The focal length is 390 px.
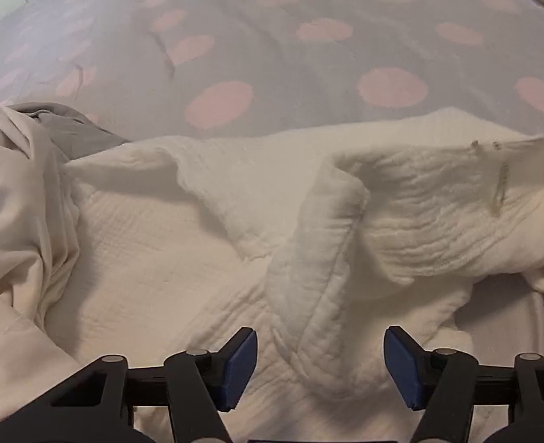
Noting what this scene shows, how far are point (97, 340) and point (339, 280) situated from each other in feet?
0.618

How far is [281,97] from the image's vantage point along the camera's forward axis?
1.194ft

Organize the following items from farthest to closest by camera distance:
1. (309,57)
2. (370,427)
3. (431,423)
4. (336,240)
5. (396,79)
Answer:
(309,57)
(396,79)
(370,427)
(336,240)
(431,423)

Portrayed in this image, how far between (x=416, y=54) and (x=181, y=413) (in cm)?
43.1

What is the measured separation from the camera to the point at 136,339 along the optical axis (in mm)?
240

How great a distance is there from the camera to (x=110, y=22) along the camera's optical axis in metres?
0.605

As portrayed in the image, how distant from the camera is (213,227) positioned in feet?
0.897

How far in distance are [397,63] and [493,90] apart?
10.8 centimetres

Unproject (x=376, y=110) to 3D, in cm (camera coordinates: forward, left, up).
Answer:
(33.5, -9.3, 10.2)

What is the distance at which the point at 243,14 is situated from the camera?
508mm

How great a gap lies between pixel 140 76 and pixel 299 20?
219 millimetres

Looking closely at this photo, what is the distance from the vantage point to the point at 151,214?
276mm

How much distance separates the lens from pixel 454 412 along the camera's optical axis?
6.5cm

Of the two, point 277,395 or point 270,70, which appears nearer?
point 277,395

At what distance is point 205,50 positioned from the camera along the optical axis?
450 millimetres

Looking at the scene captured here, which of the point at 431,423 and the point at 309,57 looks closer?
the point at 431,423

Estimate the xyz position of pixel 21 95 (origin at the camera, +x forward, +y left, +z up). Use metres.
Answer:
(0.511, 0.417, 0.209)

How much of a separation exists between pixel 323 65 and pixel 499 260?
29.1 centimetres

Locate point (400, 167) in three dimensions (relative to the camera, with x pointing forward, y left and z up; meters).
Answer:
(0.159, -0.055, 0.024)

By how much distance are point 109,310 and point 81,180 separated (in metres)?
0.095

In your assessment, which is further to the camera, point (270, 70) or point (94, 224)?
point (270, 70)

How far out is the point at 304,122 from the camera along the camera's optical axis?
1.100ft

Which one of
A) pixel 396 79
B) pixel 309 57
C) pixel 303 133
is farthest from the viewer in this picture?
pixel 309 57
